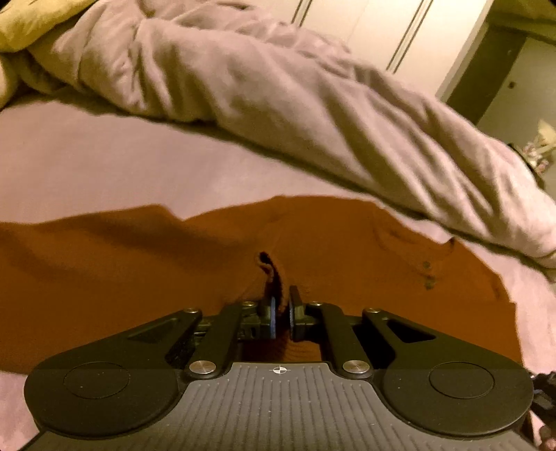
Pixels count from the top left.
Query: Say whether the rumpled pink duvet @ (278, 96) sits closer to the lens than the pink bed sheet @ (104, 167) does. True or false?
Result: false
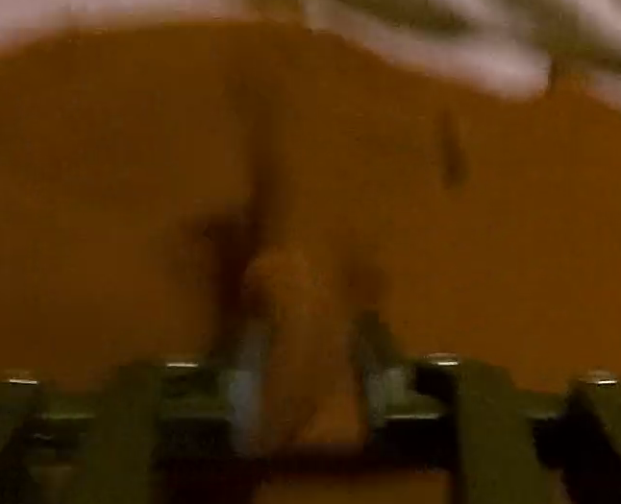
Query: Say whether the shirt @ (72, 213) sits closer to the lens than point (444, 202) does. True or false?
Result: true
